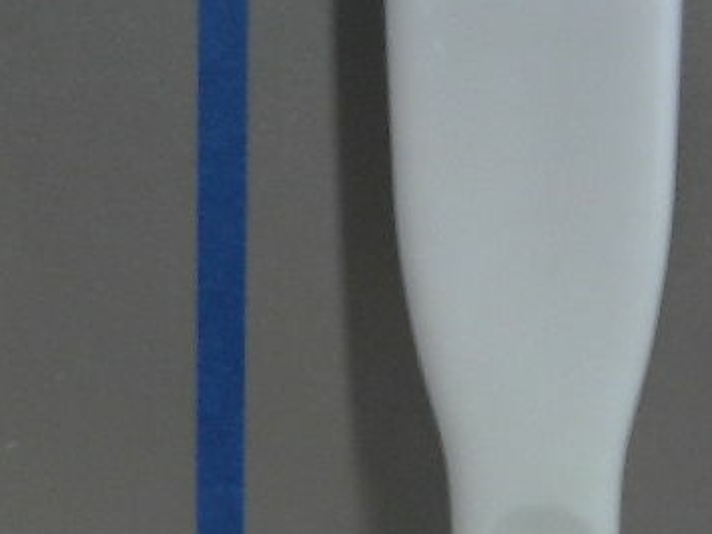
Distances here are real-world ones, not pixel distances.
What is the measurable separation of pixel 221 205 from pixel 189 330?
0.03 meters

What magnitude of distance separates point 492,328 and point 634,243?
0.99 inches

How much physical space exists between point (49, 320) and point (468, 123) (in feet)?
0.35

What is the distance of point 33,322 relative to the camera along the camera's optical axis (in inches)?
7.80

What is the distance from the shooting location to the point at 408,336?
0.19m

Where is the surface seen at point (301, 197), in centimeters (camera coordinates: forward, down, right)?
(19.3, -1.4, -1.1)

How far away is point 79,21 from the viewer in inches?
7.63

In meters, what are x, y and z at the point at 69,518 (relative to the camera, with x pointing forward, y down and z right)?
(0.200, 0.053, -0.060)

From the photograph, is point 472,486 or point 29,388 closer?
point 472,486

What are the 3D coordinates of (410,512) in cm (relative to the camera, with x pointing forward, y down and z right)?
(19.6, 5.3, 1.2)

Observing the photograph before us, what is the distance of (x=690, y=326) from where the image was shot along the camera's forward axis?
0.622 ft

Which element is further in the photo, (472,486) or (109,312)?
(109,312)

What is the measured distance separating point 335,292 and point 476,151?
67 millimetres

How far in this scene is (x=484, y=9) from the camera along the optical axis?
0.13 m

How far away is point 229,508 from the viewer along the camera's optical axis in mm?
198

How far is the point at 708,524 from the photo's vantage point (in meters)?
0.19

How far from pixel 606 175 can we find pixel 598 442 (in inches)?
1.55

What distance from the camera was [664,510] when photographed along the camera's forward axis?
0.19 m

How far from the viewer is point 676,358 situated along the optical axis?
190mm

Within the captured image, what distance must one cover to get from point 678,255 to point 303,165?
8.0 cm

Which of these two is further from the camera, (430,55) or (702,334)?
(702,334)
